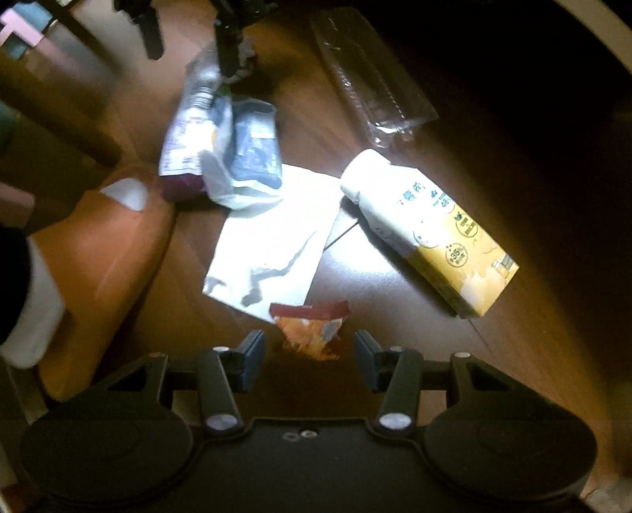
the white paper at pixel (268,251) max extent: 13.9 cm
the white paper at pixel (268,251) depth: 25.4 cm
